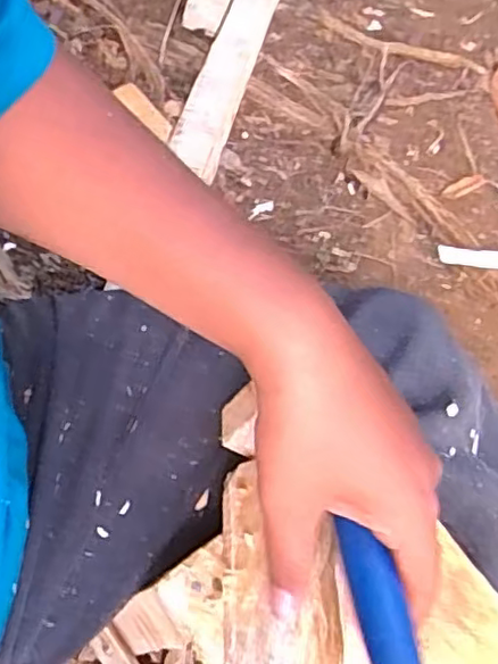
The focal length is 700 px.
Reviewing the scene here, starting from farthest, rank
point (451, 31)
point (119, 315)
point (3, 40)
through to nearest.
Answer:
point (451, 31) → point (119, 315) → point (3, 40)

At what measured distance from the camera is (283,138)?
0.847m

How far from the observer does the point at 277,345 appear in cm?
29.7

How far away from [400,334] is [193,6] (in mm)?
543

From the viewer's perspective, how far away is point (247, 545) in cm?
37.7

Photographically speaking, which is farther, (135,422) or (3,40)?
(135,422)

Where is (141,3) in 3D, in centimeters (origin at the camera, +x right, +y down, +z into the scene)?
(-13.1, -39.9, 83.3)

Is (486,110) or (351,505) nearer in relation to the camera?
(351,505)

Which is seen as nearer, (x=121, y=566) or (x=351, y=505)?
(x=351, y=505)

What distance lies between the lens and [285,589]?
0.333 metres

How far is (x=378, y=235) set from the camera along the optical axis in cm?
82.7

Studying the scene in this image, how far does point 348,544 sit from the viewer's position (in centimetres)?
32.8

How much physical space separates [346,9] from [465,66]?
192 mm

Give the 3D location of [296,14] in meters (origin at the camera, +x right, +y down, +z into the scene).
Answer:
(0.063, -0.434, 0.957)

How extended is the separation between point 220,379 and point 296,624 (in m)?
0.159

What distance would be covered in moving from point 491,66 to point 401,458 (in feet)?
3.045

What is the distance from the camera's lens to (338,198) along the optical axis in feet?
2.726

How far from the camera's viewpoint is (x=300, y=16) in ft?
3.137

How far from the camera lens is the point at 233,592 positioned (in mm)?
374

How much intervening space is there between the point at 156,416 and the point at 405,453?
0.545 ft

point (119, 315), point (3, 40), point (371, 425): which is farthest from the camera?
point (119, 315)

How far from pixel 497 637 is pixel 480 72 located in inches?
32.86

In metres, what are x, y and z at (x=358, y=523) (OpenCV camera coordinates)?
(0.049, 0.087, 0.326)
